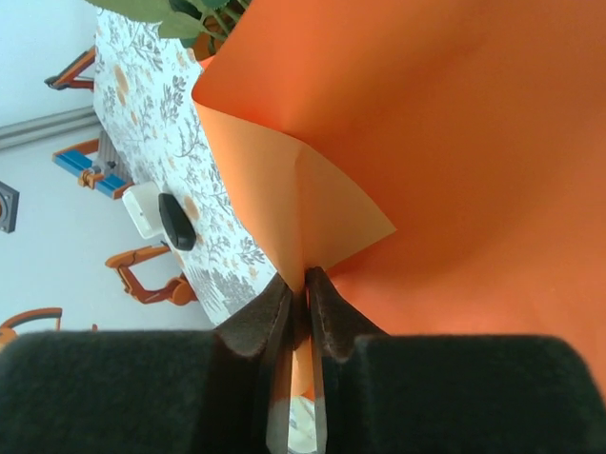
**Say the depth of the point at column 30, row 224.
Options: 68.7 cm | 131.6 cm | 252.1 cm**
68.7 cm

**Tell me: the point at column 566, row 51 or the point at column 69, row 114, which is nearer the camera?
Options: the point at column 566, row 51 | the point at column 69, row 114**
the point at column 566, row 51

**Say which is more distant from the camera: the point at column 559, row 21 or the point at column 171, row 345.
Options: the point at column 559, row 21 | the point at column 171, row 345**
the point at column 559, row 21

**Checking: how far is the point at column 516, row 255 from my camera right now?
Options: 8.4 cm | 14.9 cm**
14.9 cm

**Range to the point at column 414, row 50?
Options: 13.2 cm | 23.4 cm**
13.2 cm

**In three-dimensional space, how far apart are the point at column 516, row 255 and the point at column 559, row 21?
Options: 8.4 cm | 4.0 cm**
8.4 cm

